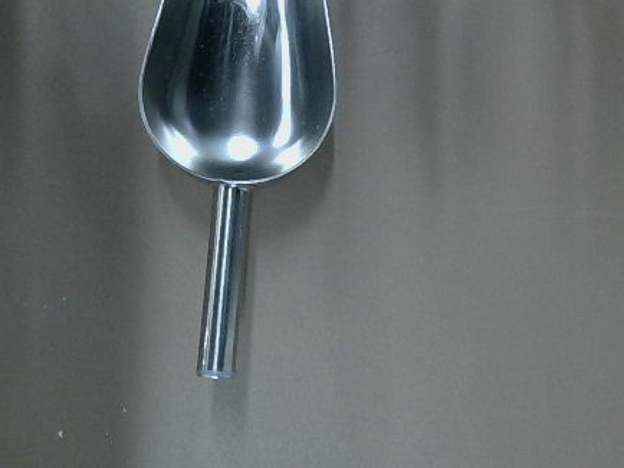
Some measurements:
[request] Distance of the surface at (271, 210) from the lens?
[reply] 14.7 inches
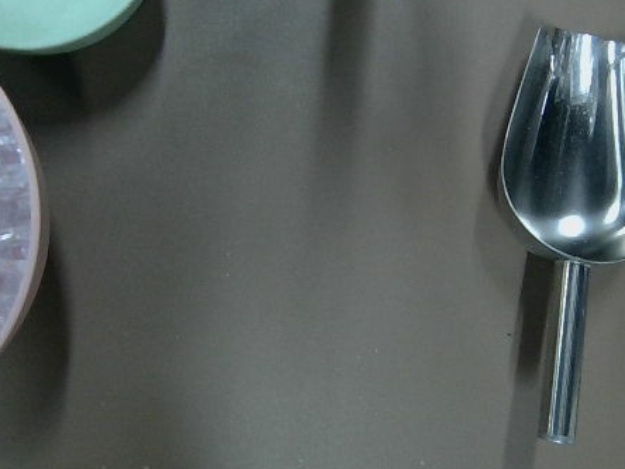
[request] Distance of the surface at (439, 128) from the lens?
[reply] 15.1 inches
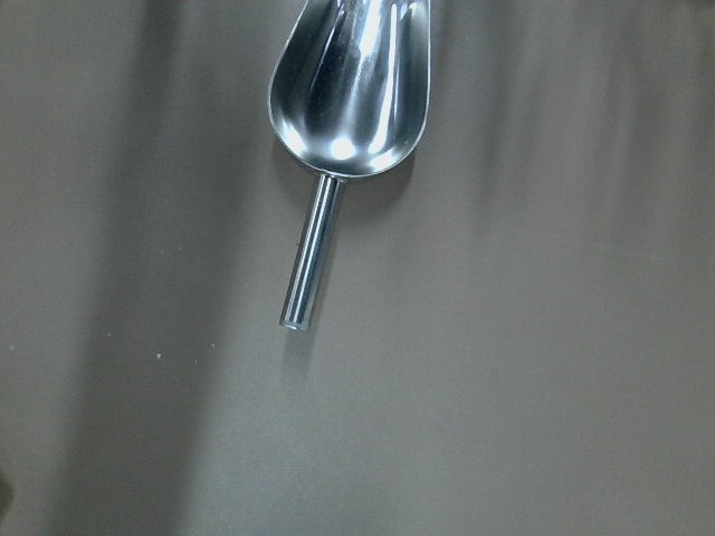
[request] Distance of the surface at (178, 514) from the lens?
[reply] 14.1 inches
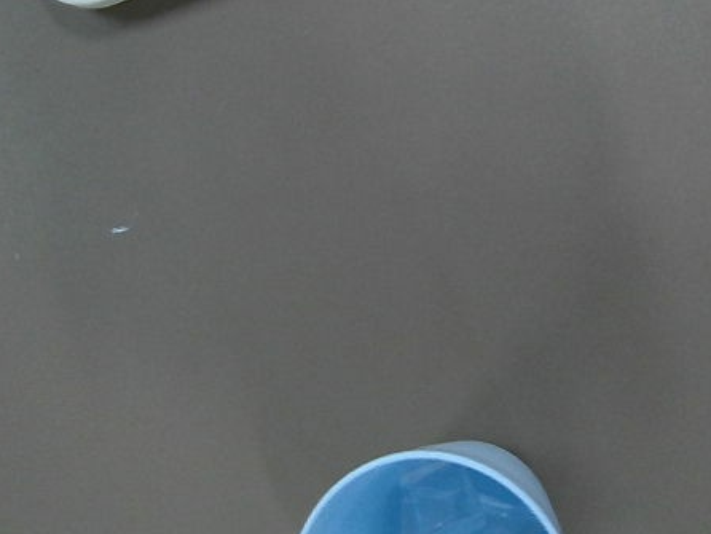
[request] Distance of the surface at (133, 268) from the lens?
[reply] 12.4 inches
